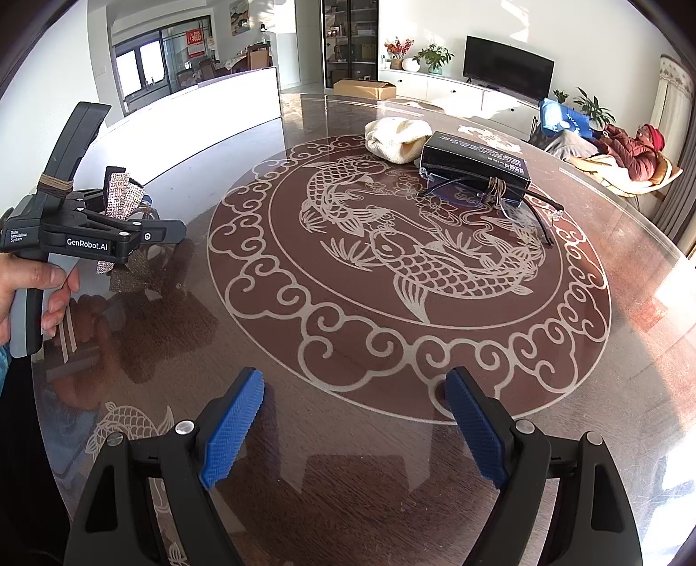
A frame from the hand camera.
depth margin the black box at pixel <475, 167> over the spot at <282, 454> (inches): 4.4
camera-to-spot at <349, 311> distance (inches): 5.8
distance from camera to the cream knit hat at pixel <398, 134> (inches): 9.6
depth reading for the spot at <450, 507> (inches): 3.2
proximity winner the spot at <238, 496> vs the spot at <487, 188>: spot at <238, 496>
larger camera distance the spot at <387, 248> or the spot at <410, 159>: spot at <410, 159>
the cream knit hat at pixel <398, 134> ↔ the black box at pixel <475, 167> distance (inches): 3.3
